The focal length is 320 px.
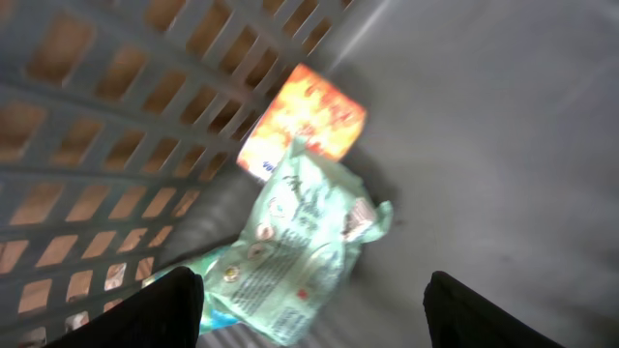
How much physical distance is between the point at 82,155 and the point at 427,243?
19.4cm

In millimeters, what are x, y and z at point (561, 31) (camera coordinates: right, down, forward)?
(145, -84, 180)

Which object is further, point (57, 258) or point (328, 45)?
point (328, 45)

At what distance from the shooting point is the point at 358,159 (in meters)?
0.216

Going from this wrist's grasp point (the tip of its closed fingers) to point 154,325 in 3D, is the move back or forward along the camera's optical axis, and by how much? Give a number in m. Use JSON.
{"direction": "back", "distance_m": 0.023}

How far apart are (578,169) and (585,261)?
0.052 m

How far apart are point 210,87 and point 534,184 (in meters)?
0.193

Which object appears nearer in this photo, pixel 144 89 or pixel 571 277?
pixel 144 89

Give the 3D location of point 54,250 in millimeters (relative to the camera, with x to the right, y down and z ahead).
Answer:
(-137, 40, 165)

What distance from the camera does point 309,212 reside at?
182 mm

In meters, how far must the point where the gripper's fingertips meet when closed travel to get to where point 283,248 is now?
0.096

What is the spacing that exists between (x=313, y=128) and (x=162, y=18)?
9.7cm

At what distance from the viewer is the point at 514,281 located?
0.185 m

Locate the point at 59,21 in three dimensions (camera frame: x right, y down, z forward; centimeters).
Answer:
(-7.9, -4.8, 9.8)

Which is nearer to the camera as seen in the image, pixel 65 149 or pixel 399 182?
pixel 65 149

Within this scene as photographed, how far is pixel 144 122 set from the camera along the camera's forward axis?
0.149m

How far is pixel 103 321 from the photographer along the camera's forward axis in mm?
61

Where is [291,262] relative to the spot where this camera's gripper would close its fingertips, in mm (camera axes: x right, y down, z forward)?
(-11, 19, 94)

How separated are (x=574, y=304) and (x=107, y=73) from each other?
0.848 feet

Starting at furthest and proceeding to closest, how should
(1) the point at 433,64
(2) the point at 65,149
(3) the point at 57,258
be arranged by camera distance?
(1) the point at 433,64 → (3) the point at 57,258 → (2) the point at 65,149

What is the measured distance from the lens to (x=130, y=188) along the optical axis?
17.2 centimetres

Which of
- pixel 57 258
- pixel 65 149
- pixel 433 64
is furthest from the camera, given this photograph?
pixel 433 64

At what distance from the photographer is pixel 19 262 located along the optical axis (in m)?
0.154

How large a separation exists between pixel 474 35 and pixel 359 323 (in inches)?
7.93

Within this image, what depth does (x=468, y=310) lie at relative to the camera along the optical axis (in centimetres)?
7.2

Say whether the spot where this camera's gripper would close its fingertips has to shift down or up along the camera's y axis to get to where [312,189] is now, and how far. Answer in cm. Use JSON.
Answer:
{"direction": "up", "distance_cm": 2.5}

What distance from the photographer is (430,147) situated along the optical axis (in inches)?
7.97
